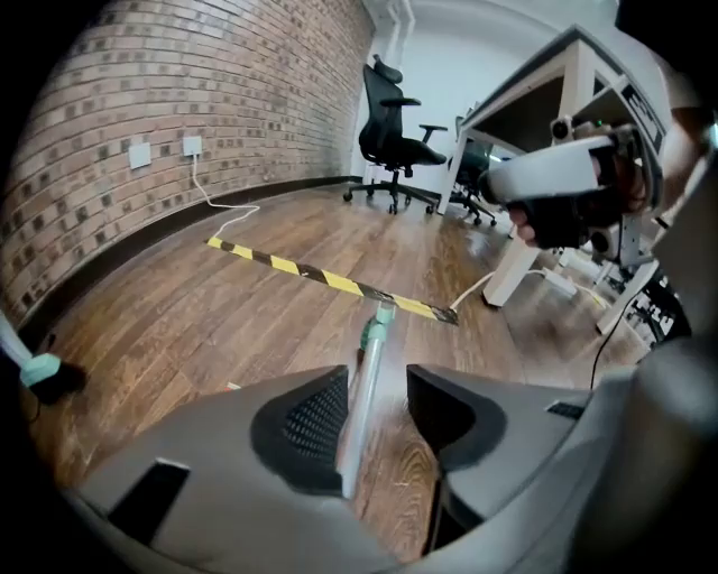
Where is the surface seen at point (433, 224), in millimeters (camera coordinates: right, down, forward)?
(402, -360, 963)

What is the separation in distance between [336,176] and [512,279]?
2.031 meters

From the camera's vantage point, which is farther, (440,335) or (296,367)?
(440,335)

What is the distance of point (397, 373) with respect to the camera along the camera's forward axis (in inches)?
9.85

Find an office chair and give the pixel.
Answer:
(394,123)

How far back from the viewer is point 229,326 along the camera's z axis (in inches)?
10.30

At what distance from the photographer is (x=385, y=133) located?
830 millimetres

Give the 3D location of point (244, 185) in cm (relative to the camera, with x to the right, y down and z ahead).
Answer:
(-73.4, -58.7, 79.4)

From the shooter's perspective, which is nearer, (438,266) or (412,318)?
(412,318)

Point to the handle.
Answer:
(366, 387)

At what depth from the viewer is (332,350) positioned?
0.269 m

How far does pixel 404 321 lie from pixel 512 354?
261 mm

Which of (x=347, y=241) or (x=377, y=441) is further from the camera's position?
(x=347, y=241)

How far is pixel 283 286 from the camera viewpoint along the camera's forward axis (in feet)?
1.218

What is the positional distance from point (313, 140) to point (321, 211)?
943mm

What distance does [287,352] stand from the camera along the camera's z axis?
0.824 feet

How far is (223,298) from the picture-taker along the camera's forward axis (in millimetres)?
307

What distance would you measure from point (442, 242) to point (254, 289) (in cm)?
75.3

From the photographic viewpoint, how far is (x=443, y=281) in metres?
0.479
